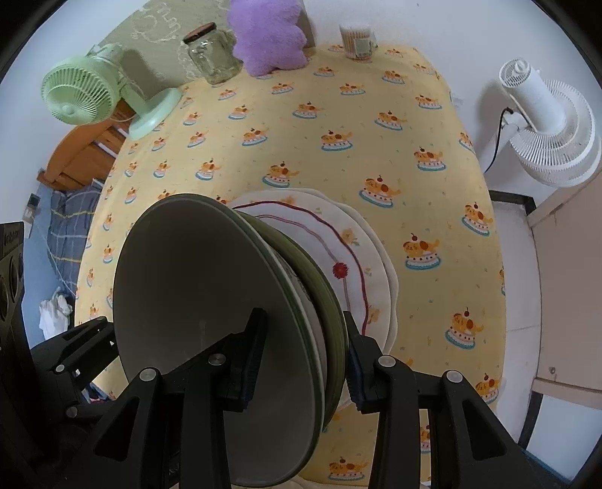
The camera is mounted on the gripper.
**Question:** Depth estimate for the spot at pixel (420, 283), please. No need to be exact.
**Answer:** 8 in

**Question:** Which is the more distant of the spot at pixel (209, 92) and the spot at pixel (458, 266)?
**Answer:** the spot at pixel (209, 92)

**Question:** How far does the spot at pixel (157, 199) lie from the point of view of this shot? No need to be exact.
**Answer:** 12 in

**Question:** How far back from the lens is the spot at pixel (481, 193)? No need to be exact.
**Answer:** 8 in

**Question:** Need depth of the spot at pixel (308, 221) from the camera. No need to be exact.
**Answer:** 7 in

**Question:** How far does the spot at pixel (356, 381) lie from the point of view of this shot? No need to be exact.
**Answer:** 3 in

